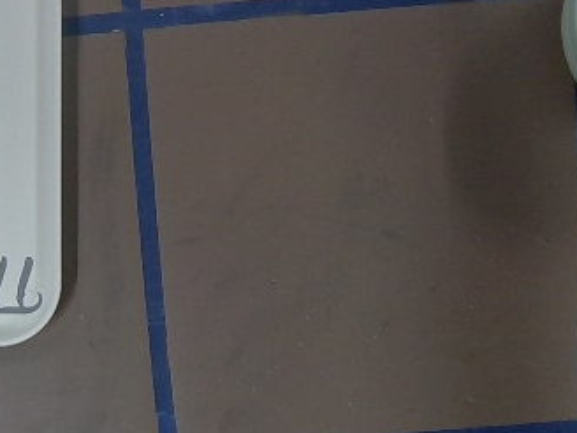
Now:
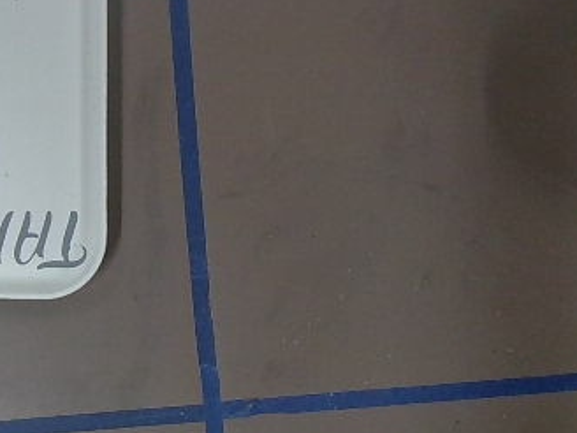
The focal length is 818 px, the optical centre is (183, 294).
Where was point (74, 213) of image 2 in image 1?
[29, 259]
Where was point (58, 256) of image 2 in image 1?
[13, 301]
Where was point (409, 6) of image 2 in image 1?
[366, 52]
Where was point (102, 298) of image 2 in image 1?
[58, 344]
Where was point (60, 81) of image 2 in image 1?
[16, 126]
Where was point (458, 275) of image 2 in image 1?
[418, 323]
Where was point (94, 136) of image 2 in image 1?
[49, 181]
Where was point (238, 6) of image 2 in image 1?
[195, 52]
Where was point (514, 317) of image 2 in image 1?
[475, 365]
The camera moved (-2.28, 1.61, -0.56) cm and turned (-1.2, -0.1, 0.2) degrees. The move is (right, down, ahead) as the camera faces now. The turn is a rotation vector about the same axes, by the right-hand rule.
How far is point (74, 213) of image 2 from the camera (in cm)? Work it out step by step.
In image 1: (29, 259)
Lens distortion: small
With the camera's turn undone = (29, 259) rotated by (1.2, 0.1, -0.2) degrees = (30, 242)
Disparity in x = 30 - 74 = -44 px
Pixels from centre = 30 - 183 = -153 px
Depth = (focal length * move right - pixels from centre * move ahead) / disparity = (818 * (-2.28) - (-153) * (-0.56)) / (-44) = (-1865.04 - 85.68) / (-44) = -1950.72 / (-44) = 44.3 cm
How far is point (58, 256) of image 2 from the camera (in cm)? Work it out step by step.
In image 1: (13, 301)
Lens distortion: small
With the camera's turn undone = (13, 301) rotated by (1.2, 0.1, -0.2) degrees = (14, 284)
Disparity in x = 14 - 58 = -44 px
Pixels from centre = 14 - 183 = -169 px
Depth = (focal length * move right - pixels from centre * move ahead) / disparity = (818 * (-2.28) - (-169) * (-0.56)) / (-44) = (-1865.04 - 94.64) / (-44) = -1959.68 / (-44) = 44.5 cm
